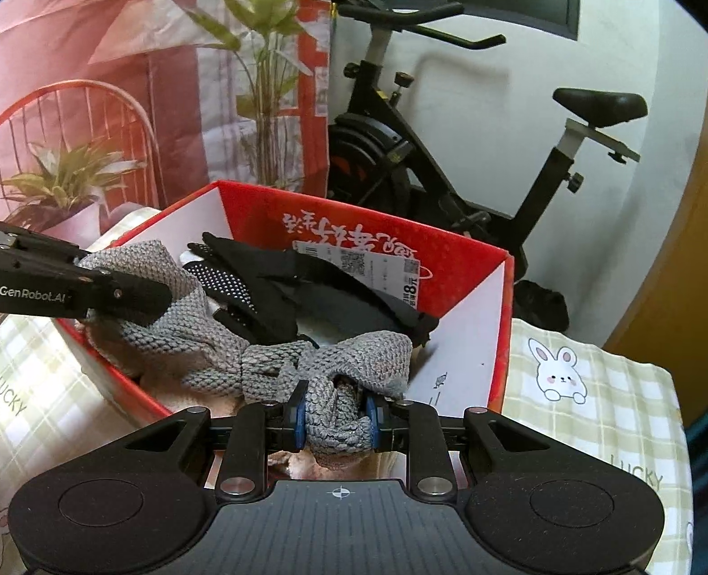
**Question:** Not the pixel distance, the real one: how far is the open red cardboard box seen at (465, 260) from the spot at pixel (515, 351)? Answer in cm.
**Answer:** 14.8cm

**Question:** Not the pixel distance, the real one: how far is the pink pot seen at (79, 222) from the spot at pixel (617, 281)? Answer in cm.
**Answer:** 121.9cm

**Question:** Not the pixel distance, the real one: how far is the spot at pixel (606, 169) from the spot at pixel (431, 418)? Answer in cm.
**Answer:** 112.7cm

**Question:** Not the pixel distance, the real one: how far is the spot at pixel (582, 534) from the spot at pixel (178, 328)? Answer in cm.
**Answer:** 18.2cm

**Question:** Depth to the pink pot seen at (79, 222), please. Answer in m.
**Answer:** 0.454m

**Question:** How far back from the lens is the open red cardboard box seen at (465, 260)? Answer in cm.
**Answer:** 26.9cm

